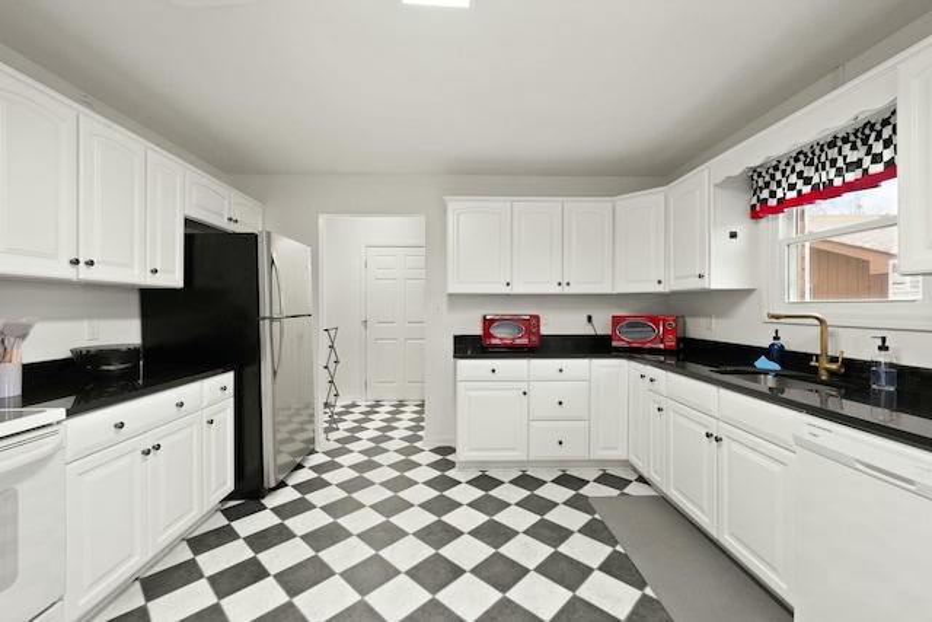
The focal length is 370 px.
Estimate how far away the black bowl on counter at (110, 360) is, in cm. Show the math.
Edge pixels: (74, 362), (141, 357)
True span ≈ 33.0 cm
Span in the image = √((141 − 74)² + (362 − 357)²) = 67 px
Depth = focal length × true span ÷ span in the image = 370 × 33.0 ÷ 67 = 182.2 cm
